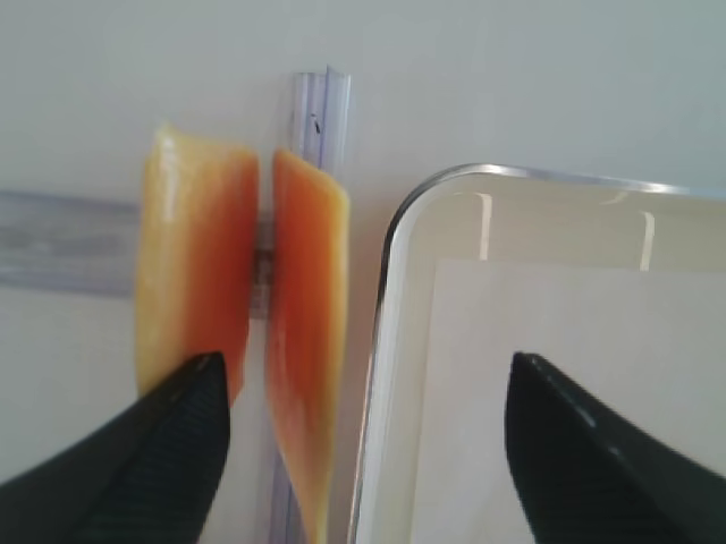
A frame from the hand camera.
Can you measure the surface at (152, 394) to the outer slice at (194, 283)? Answer: 2.8 centimeters
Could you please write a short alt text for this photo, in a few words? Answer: Gripper near upright orange pieces and a rimmed tray
Can you estimate how far the surface at (239, 20) is from the surface at (266, 503)? Answer: 18.1 centimeters
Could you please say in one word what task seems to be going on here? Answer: picking
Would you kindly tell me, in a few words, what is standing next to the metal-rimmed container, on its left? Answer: two orange slice-like pieces
